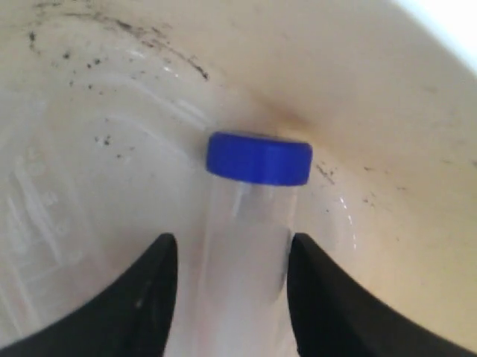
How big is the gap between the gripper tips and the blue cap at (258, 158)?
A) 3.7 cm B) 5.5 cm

A)

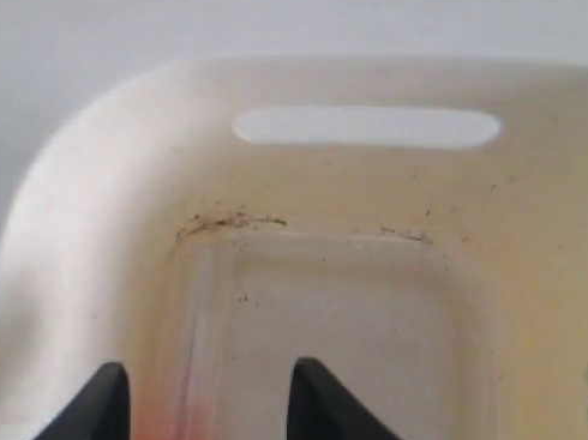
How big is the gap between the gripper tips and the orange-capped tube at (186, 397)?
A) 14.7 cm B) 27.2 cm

A)

